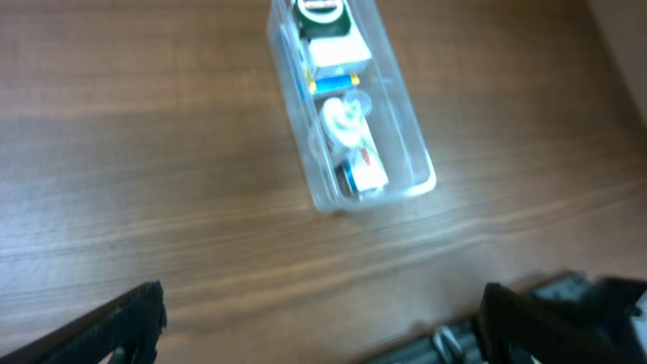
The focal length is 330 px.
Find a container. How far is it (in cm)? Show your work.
Location: (396, 135)
Opposite edges: (288, 113), (402, 81)
Size in the image = √((402 - 288)² + (113 - 81)²) = 118 px
Real size ≈ 15.8 cm
Depth = focal length · real size / size in the image = 330 · 15.8 / 118 = 44.2 cm
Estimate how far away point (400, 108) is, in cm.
40.5
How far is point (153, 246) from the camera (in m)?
0.363
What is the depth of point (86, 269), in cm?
33.8
